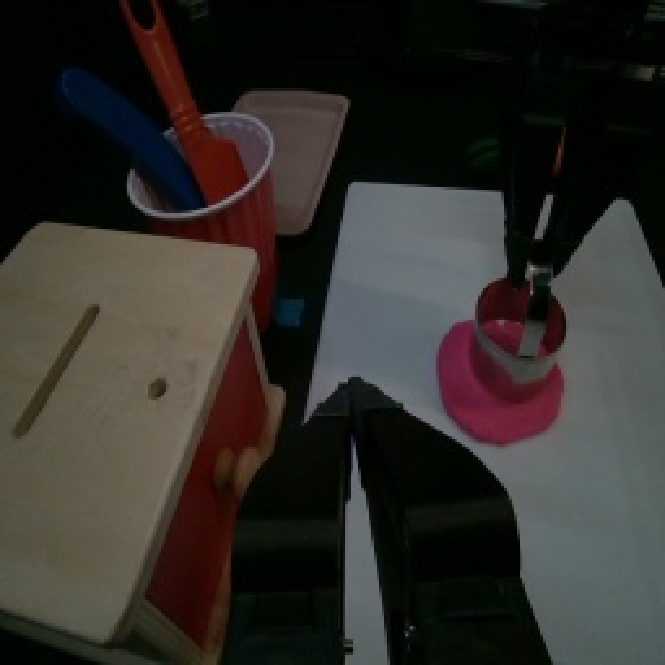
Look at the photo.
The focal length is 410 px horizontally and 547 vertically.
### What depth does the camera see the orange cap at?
No orange cap in view.

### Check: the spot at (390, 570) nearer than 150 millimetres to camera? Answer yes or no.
Yes.

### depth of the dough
About 265 millimetres.

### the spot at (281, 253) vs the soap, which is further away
Not in view.

